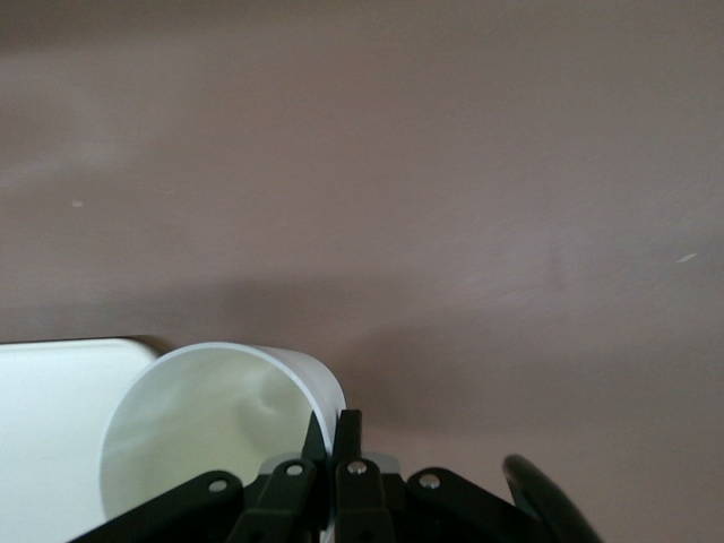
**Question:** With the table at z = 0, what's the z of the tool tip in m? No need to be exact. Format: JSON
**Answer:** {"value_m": 0.11}

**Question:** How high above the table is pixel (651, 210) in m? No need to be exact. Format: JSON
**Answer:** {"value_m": 0.00}

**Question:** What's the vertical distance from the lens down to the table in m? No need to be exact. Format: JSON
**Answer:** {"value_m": 0.27}

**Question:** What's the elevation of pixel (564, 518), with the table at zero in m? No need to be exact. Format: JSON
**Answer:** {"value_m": 0.17}

